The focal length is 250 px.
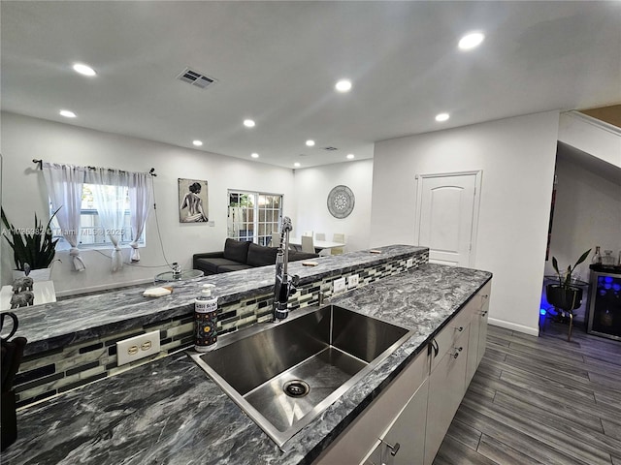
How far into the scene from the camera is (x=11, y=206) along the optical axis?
3.53 m

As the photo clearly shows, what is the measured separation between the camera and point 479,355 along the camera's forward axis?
2104 millimetres

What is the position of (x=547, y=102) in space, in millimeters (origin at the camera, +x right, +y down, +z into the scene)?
(2564, -1410, 2682)

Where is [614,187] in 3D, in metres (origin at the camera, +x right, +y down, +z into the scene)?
(3.97, -0.59, 3.24)

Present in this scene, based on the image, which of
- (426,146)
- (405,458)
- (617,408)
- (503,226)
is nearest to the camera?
(405,458)

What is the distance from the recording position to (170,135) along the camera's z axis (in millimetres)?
4336

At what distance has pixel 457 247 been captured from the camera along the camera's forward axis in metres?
3.60

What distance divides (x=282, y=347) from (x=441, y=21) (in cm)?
223

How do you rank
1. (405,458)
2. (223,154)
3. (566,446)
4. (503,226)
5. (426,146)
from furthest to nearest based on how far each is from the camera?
1. (223,154)
2. (426,146)
3. (503,226)
4. (566,446)
5. (405,458)

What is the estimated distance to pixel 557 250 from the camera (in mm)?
3658

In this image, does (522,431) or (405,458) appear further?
(522,431)

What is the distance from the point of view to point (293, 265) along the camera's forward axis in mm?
1636

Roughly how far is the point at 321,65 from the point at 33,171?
177 inches

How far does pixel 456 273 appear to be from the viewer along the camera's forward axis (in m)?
2.31

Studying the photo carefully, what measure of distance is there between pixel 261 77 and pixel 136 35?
100cm

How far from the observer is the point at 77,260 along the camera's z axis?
13.1ft

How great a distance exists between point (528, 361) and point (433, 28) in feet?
10.0

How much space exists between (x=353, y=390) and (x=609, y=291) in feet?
13.0

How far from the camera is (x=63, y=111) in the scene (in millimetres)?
3385

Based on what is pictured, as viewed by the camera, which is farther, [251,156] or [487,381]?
[251,156]

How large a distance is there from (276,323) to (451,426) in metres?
1.55

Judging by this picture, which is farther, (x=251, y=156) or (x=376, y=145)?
(x=251, y=156)

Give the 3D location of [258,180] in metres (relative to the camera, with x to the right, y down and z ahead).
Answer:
(-1.38, -1.38, 6.61)
